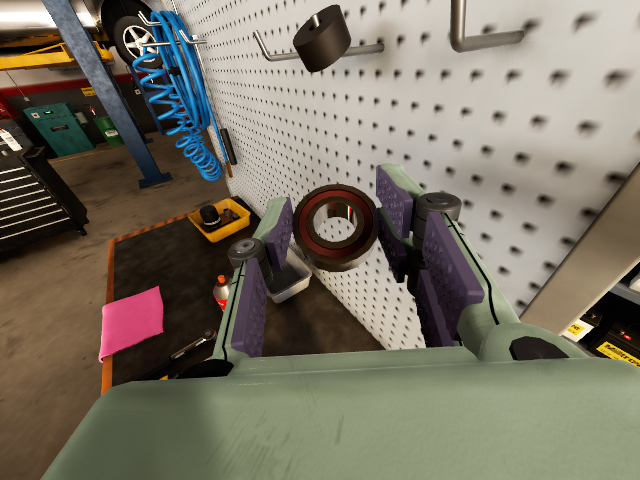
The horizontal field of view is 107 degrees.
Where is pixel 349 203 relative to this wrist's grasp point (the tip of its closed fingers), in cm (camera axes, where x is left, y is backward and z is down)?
(-1.0, -1.3, -1.1)

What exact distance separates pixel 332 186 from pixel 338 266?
50mm

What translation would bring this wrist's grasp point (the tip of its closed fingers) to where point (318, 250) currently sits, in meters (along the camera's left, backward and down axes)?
(0.009, -0.005, 0.017)

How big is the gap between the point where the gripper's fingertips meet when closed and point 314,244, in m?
0.019

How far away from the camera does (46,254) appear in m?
2.516

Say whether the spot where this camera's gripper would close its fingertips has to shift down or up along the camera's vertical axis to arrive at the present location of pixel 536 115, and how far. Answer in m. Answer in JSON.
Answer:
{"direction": "up", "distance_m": 0.089}

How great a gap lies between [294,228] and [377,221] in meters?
0.049

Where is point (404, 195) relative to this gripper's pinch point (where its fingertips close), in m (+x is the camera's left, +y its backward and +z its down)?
(-0.025, 0.035, -0.007)

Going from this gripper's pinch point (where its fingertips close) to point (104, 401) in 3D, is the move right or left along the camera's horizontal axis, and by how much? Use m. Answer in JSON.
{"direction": "left", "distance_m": 0.042}

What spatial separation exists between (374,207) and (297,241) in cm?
5.0

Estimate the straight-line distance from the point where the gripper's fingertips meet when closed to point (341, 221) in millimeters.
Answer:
389

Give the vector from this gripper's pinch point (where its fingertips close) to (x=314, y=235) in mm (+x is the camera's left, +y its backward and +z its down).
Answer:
(11, -8, 9)

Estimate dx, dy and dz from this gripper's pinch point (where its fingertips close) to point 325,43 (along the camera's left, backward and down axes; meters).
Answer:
(0.003, -0.085, -0.167)

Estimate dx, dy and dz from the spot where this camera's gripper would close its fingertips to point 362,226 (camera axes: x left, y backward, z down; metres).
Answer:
(-0.016, -0.007, 0.003)

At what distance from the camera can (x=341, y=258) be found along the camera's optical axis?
0.429 feet

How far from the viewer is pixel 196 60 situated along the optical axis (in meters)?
0.836

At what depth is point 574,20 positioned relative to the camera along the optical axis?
0.157m

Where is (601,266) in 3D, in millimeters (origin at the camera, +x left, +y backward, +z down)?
(-230, -194, 22)

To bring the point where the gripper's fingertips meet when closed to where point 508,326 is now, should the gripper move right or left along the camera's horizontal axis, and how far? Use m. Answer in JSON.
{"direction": "right", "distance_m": 0.026}

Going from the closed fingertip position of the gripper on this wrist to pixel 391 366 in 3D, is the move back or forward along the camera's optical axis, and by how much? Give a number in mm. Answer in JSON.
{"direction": "back", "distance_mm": 90}
